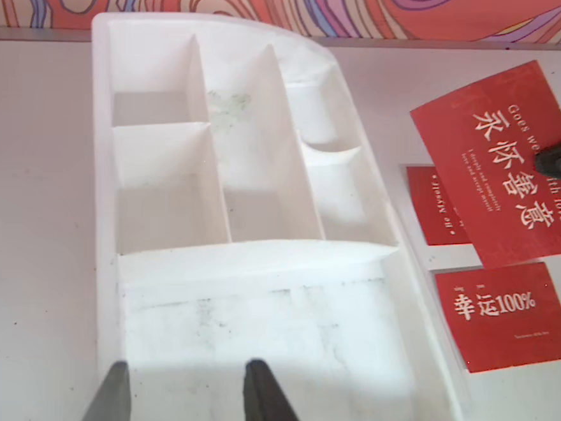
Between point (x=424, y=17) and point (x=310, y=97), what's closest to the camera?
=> point (x=310, y=97)
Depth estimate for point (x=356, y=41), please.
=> around 26.7 in
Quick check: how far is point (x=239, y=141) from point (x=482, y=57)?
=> around 22.8 in
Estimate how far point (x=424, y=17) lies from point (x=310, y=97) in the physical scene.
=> around 18.5 in
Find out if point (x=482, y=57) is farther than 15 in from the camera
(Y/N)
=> Y
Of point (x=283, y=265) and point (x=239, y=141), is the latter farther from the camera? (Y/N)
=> Y
